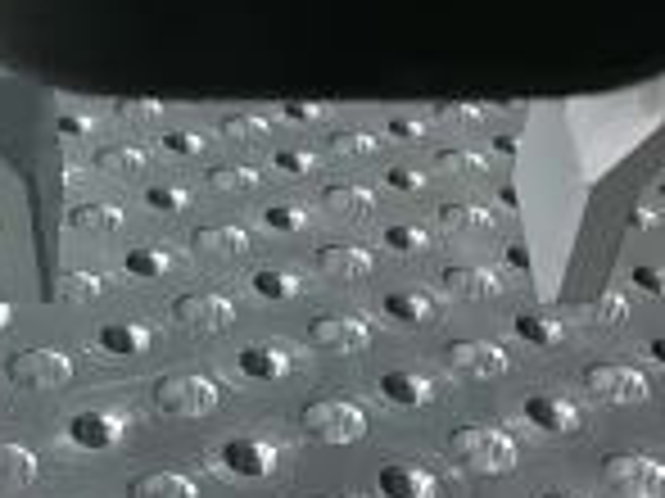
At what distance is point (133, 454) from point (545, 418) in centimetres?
5.9

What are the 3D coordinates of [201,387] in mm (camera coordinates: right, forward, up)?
(-18, 186, -19)

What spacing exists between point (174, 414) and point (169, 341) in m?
0.016

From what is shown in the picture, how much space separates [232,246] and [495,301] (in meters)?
0.042

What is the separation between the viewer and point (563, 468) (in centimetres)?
18.4

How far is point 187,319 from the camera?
0.200 m

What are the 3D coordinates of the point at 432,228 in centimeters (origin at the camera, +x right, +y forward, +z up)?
(1.6, 23.1, 0.3)

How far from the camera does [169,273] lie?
207 millimetres

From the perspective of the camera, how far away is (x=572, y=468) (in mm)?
185

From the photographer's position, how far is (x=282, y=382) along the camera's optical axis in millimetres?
189

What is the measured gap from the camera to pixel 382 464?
0.586 ft

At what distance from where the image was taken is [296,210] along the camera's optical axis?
0.750ft

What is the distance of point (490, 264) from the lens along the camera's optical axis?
224 mm

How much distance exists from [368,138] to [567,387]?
0.242ft

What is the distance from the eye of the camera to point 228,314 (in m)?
0.201

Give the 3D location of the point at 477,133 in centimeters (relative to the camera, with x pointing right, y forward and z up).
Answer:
(2.7, 26.3, 2.2)
